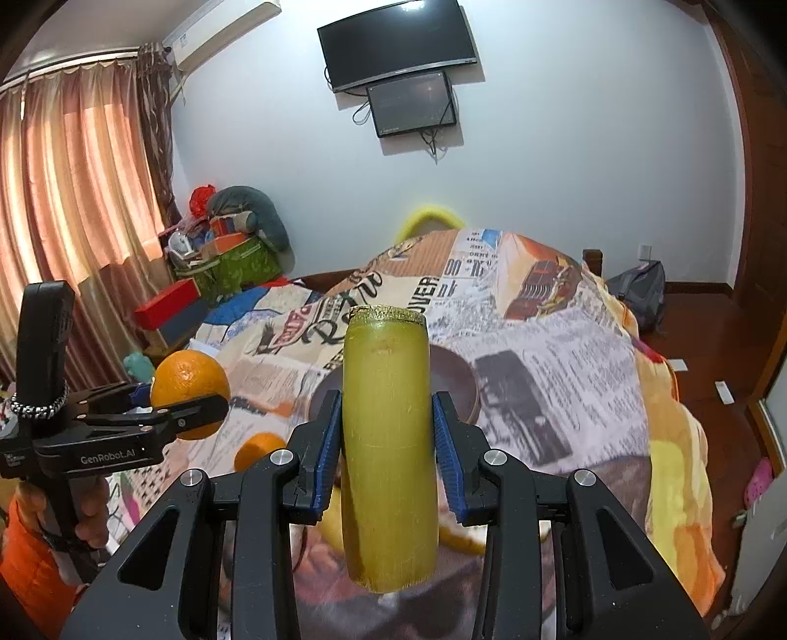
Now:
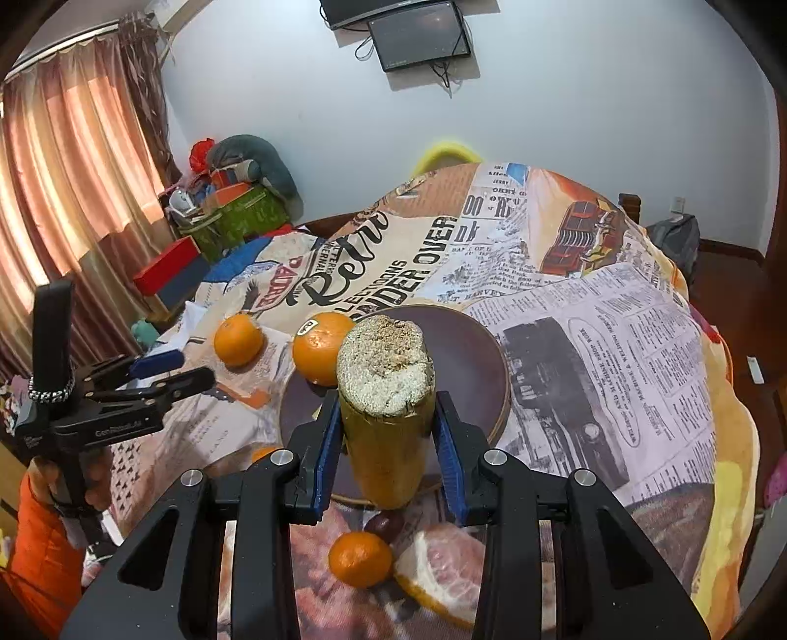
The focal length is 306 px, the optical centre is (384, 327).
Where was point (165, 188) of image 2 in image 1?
[165, 228]
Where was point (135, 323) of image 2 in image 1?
[127, 356]
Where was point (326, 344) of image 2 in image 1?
hidden
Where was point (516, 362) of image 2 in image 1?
[483, 378]
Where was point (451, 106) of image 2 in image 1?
[436, 172]
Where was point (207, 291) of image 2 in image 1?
[208, 332]
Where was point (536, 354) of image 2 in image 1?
[498, 373]
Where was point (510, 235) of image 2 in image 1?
[482, 290]
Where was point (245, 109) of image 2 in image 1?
[247, 161]
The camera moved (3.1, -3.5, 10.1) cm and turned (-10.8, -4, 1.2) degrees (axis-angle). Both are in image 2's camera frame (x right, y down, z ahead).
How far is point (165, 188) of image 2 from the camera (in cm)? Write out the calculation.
Same point in image 1: (165, 228)
Lens distortion: too large to triangulate
Depth by eye ≈ 148.0 cm
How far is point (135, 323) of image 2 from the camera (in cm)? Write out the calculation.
Same point in image 1: (127, 356)
Lens distortion: too large to triangulate
Depth by eye ≈ 135.9 cm
